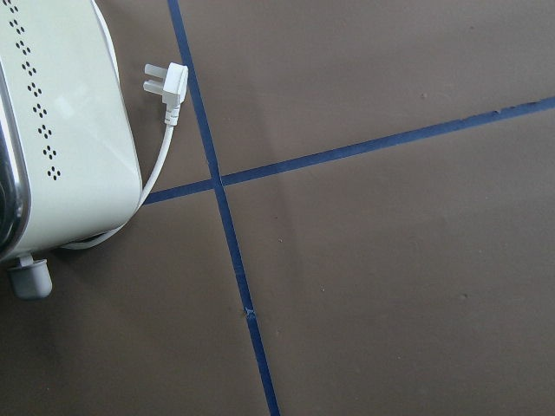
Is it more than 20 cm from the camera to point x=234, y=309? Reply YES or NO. YES
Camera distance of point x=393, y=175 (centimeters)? 38.0 cm
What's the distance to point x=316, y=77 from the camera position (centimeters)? 37.8 cm
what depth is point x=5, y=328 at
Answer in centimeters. 43.4 cm
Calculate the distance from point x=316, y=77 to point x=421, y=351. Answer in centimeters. 28.2 cm
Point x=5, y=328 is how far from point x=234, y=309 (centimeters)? 25.4 cm
